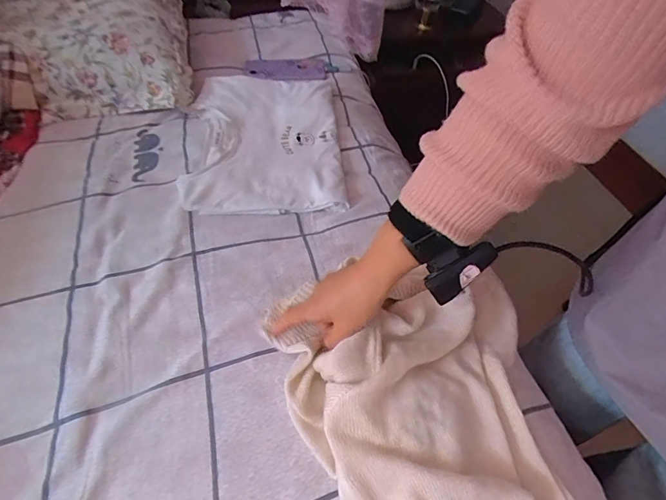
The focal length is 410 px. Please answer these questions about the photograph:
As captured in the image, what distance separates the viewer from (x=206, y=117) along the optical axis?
2.345 ft

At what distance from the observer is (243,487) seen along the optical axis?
0.37 m

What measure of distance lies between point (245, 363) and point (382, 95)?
2.819 ft

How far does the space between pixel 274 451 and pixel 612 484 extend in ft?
1.51

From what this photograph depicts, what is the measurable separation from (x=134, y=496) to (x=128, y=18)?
0.74m

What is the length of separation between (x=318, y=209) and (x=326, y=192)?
0.03m

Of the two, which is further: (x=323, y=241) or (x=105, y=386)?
(x=323, y=241)

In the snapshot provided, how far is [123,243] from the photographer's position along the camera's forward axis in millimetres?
526

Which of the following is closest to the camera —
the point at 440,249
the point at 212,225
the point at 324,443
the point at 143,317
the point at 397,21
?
the point at 440,249

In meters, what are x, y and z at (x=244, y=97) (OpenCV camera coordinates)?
(-0.160, -0.276, 0.740)

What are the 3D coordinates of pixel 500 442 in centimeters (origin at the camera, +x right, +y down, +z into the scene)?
(16.7, 19.1, 40.6)

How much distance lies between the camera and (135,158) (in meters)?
0.64

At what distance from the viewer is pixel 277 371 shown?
44.1cm

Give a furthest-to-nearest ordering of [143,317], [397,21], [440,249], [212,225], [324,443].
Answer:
1. [397,21]
2. [212,225]
3. [143,317]
4. [324,443]
5. [440,249]

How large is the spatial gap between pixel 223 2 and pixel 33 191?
70.5cm

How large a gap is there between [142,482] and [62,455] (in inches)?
3.23

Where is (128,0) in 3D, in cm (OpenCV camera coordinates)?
(-38.6, -47.1, 77.1)

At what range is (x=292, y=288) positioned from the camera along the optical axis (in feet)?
1.67

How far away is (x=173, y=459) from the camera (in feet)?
1.25

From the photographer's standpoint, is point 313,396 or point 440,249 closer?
point 440,249

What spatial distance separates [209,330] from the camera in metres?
0.46

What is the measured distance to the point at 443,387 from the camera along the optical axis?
415mm

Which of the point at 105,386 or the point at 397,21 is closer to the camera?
the point at 105,386
